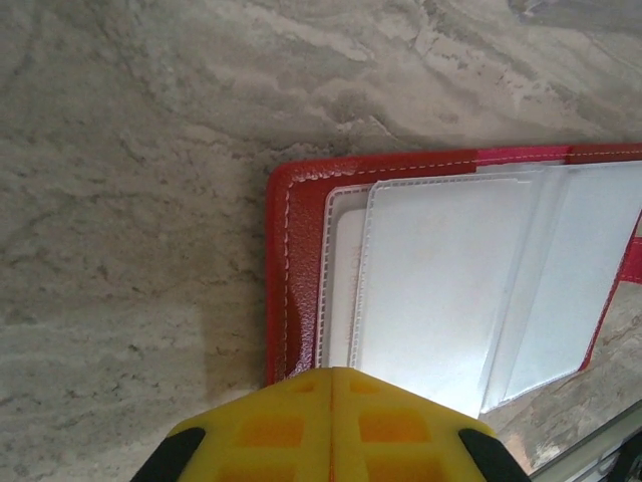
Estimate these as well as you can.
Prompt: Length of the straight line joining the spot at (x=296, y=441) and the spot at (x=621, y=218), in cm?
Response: Looks like 15.4 centimetres.

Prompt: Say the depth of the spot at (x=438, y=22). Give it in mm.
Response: It's roughly 86 millimetres from the lens.

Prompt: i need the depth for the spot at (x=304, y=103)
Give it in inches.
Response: Around 3.1 inches.

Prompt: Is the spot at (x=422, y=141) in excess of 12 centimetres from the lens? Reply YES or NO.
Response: NO

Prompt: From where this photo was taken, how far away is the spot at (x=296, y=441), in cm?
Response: I'd say 6.1 centimetres.

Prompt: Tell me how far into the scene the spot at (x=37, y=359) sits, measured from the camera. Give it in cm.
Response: Close to 7.1 centimetres.

